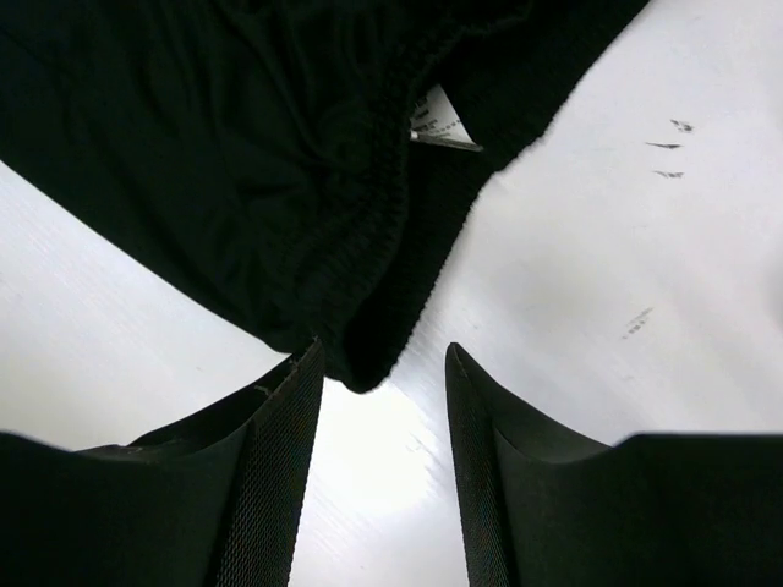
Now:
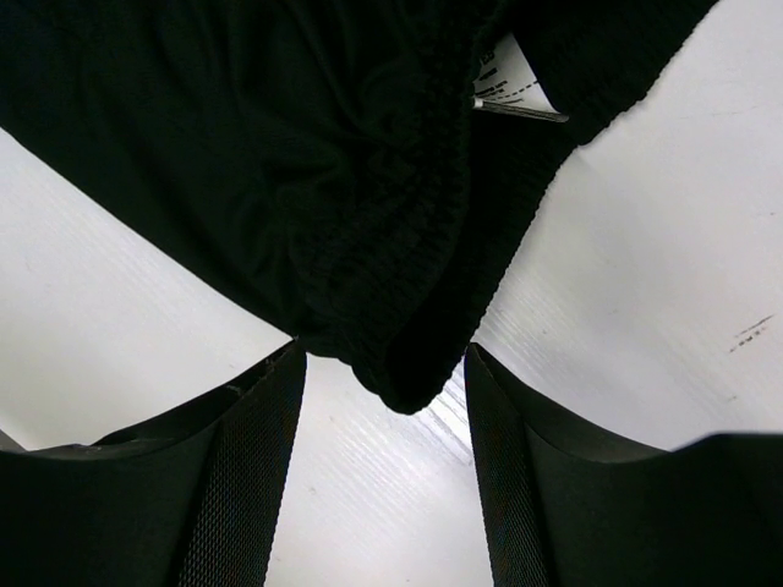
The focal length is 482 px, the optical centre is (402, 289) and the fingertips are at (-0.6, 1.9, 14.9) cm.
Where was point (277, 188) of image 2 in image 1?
[250, 202]
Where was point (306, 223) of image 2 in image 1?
[275, 230]
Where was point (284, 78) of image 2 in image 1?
[254, 113]
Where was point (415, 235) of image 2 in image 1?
[366, 239]
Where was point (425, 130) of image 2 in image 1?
[372, 157]
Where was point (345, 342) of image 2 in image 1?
[307, 334]
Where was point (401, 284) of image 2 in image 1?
[356, 277]
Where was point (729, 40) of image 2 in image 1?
[601, 95]
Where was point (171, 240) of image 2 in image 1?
[147, 250]
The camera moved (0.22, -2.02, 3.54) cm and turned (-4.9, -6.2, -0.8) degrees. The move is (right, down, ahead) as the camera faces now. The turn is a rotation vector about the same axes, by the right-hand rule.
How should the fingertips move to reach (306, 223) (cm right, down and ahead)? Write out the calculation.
In image 1: (275, 230)
Lens distortion: small
Corrected for the turn = (275, 230) rotated by (4.9, 6.2, 0.8) degrees = (329, 188)
Disparity in y = 188 − 223 = -35 px
Pixels from centre = 188 − 289 = -101 px
Depth = (focal length × move down − pixels from centre × move ahead) ÷ disparity = (482 × (-2.02) − (-101) × 3.54) ÷ (-35) = (-973.64 − (-357.54)) ÷ (-35) = -616.1 ÷ (-35) = 17.6 cm
Right of the camera = (x − centre x) × depth ÷ focal length = (306 − 402) × 17.6 ÷ 482 = -3.5 cm
Down from the camera = (y − centre y) × depth ÷ focal length = (223 − 289) × 17.6 ÷ 482 = -2.4 cm
From the fingertips = (right, down, depth) − fingertips = (-3.5, -2.4, 17.6) − (-0.6, 1.9, 14.9) = (-2.9, -4.3, 2.7) cm
Is that point where the fingertips would close? no
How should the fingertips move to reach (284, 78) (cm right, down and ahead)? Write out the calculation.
In image 1: (254, 113)
Lens distortion: small
Corrected for the turn = (254, 113) rotated by (4.9, 6.2, 0.8) degrees = (308, 68)
Disparity in x = 308 − 284 = 24 px
Pixels from centre = 308 − 402 = -94 px
Depth = (focal length × move right − pixels from centre × move ahead) ÷ disparity = (482 × 0.22 − (-94) × 3.54) ÷ 24 = (106.04 − (-332.76)) ÷ 24 = 438.8 ÷ 24 = 18.3 cm
Right of the camera = (x − centre x) × depth ÷ focal length = (284 − 402) × 18.3 ÷ 482 = -4.5 cm
Down from the camera = (y − centre y) × depth ÷ focal length = (78 − 289) × 18.3 ÷ 482 = -8.0 cm
From the fingertips = (right, down, depth) − fingertips = (-4.5, -8.0, 18.3) − (-0.6, 1.9, 14.9) = (-3.9, -9.9, 3.4) cm
Is that point where the fingertips would close? no
